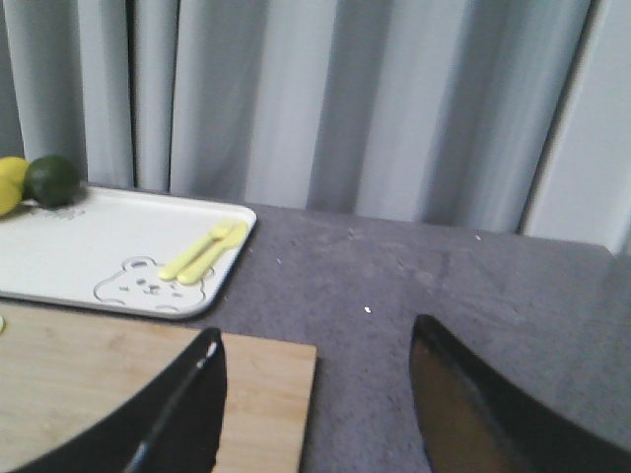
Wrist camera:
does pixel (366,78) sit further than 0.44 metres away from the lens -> Yes.
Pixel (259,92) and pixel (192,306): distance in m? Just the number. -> 0.380
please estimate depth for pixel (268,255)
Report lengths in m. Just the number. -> 0.618
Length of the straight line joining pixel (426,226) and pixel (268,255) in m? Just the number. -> 0.264
